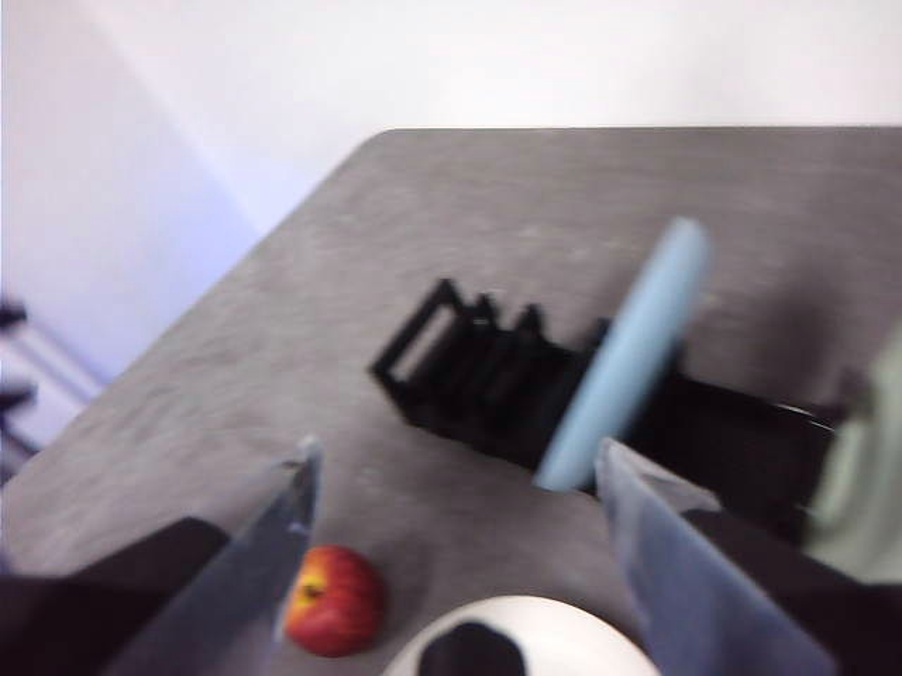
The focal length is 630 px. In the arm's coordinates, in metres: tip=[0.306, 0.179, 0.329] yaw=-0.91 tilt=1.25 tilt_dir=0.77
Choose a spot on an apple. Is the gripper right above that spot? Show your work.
Apple: at (334, 602)
Going straight down, the gripper lands: below the image
Gap right in the image ≈ -0.169 m
Gap up in the image ≈ 0.120 m
Image right, in the arm's axes = (cos(yaw), sin(yaw)) = (cos(-0.91), sin(-0.91)) = (0.614, -0.790)
Image up, in the arm's axes = (-sin(yaw), cos(yaw)) = (0.790, 0.614)
Move = gap right * image right + gap up * image up = -0.169 * (0.614, -0.790) + 0.120 * (0.790, 0.614) = (-0.009, 0.207) m
Target = tip + move = (0.306, 0.179) + (-0.009, 0.207) = (0.297, 0.386) m
Distance to move = sqrt((-0.009)^2 + 0.207^2) = 0.207 m
Lined up (within 0.02 m)? 0.207 >= 0.02, so no
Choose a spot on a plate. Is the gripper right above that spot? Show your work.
Plate: at (564, 635)
Going straight down, the gripper lands: below the image
Gap right in the image ≈ -0.026 m
Gap up in the image ≈ 0.092 m
Image right, in the arm's axes = (cos(yaw), sin(yaw)) = (cos(-0.91), sin(-0.91)) = (0.614, -0.790)
Image up, in the arm's axes = (-sin(yaw), cos(yaw)) = (0.790, 0.614)
Move = gap right * image right + gap up * image up = -0.026 * (0.614, -0.790) + 0.092 * (0.790, 0.614) = (0.057, 0.077) m
Target = tip + move = (0.306, 0.179) + (0.057, 0.077) = (0.363, 0.256) m
Distance to move = sqrt(0.057^2 + 0.077^2) = 0.096 m
Lined up (within 0.02 m)? 0.096 >= 0.02, so no
